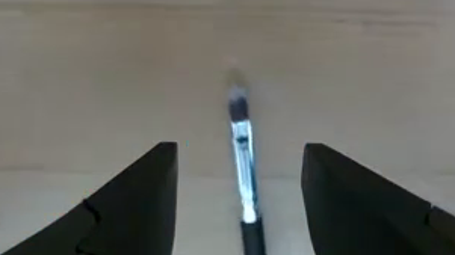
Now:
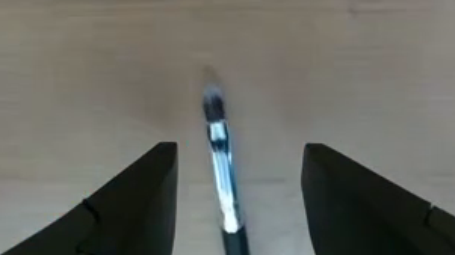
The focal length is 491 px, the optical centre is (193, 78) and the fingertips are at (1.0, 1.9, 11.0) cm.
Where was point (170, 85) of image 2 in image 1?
[196, 86]
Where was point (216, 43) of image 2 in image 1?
[242, 48]
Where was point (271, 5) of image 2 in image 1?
[292, 15]
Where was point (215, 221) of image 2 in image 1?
[236, 213]
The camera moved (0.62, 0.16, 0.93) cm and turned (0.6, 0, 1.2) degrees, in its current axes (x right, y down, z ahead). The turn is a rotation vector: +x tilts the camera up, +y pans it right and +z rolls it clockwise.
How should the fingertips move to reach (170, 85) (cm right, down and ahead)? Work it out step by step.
Same point in image 1: (196, 86)
Lens distortion: small
With the camera's turn undone = (196, 86) rotated by (-0.6, 0, -1.2) degrees = (196, 91)
Parallax in x = 196 - 170 = 26 px
Pixels from centre = 196 - 193 = 3 px
Depth = (focal length * move right - pixels from centre * move ahead) / parallax = (491 * 0.62 - 3 * 0.93) / 26 = (304.42 - 2.79) / 26 = 301.63 / 26 = 11.6 cm
Right of the camera = (x - centre x) * depth / focal length = (170 - 193) * 11.6 / 491 = -0.5 cm
Down from the camera = (y - centre y) * depth / focal length = (85 - 78) * 11.6 / 491 = 0.2 cm
From the fingertips = (right, down, depth) - fingertips = (-0.5, 0.2, 11.6) - (1.0, 1.9, 11.0) = (-1.5, -1.7, 0.6) cm
Is that point where the fingertips would close? maybe
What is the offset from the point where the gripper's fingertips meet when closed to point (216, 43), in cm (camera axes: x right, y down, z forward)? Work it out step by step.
Same point in image 1: (242, 48)
Lens distortion: small
With the camera's turn undone = (242, 48) rotated by (-0.6, 0, -1.2) degrees = (241, 52)
Parallax in x = 241 - 216 = 25 px
Pixels from centre = 241 - 193 = 48 px
Depth = (focal length * move right - pixels from centre * move ahead) / parallax = (491 * 0.62 - 48 * 0.93) / 25 = (304.42 - 44.64) / 25 = 259.78 / 25 = 10.4 cm
Right of the camera = (x - centre x) * depth / focal length = (216 - 193) * 10.4 / 491 = 0.5 cm
Down from the camera = (y - centre y) * depth / focal length = (43 - 78) * 10.4 / 491 = -0.7 cm
From the fingertips = (right, down, depth) - fingertips = (0.5, -0.7, 10.4) - (1.0, 1.9, 11.0) = (-0.5, -2.6, -0.6) cm
Is that point where the fingertips would close? no
